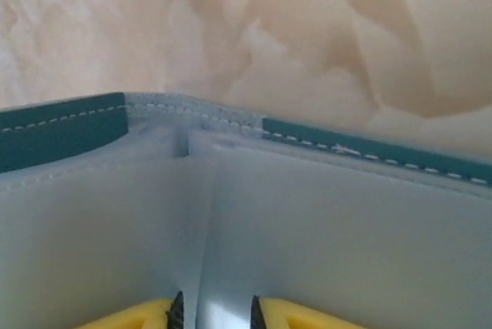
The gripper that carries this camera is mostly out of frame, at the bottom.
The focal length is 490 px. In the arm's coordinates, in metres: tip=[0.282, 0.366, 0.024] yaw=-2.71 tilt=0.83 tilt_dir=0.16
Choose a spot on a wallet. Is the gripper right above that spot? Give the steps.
Wallet: pixel (19, 224)
Spot straight below the gripper: (236, 311)
Offset right in the picture ~ -0.012 m
Offset up in the picture ~ 0.027 m
Picture right, in the arm's axes = (cos(yaw), sin(yaw)) = (cos(-2.71), sin(-2.71)) = (-0.908, -0.418)
Picture up, in the arm's axes = (-sin(yaw), cos(yaw)) = (0.418, -0.908)
Move = offset right * picture right + offset up * picture up = -0.012 * (-0.908, -0.418) + 0.027 * (0.418, -0.908) = (0.022, -0.019) m
Target = tip + move = (0.282, 0.366) + (0.022, -0.019) = (0.304, 0.347) m
Distance to move = sqrt(0.022**2 + (-0.019)**2) = 0.029 m
Lined up (within 0.02 m)? 0.029 >= 0.02, so no
